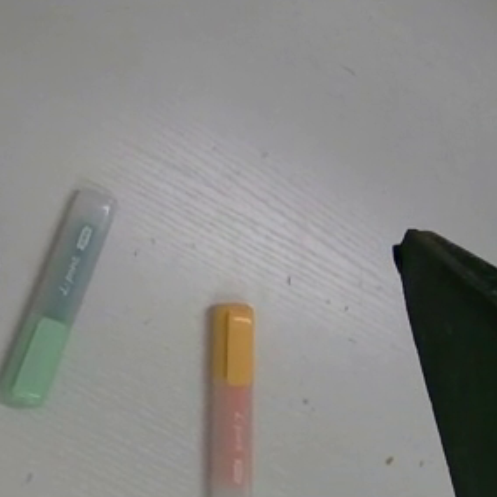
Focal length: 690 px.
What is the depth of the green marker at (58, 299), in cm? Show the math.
Actual span ≈ 11.8 cm
Endpoints: (16, 405), (101, 192)
Span in the image = √((101 − 16)² + (405 − 192)²) = 229 px
Distance from the camera = focal length × actual span / span in the image = 690 × 11.8 / 229 = 35.6 cm
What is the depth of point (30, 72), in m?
0.39
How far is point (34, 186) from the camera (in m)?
0.38
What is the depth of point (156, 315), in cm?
38.9
